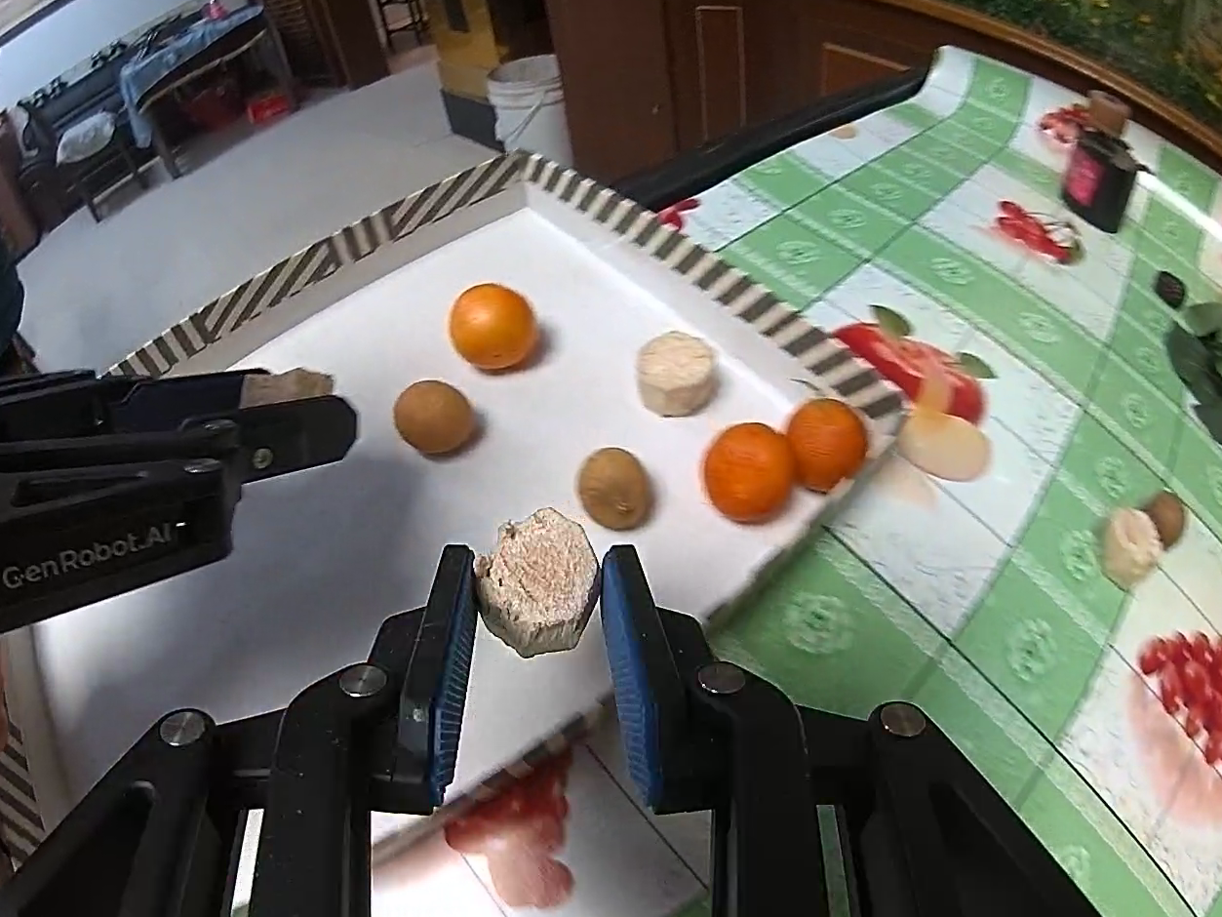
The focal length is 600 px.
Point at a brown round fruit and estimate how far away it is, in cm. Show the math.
Pixel: (611, 479)
Edge pixels: (613, 448), (613, 529)
Span in pixels = 529 - 448 = 81 px
Real span ~ 2.6 cm
Depth = focal length * real span / span in pixels = 600 * 2.6 / 81 = 19.3 cm
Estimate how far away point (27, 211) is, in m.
2.884
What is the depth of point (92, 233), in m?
2.755
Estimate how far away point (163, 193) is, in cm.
280.8
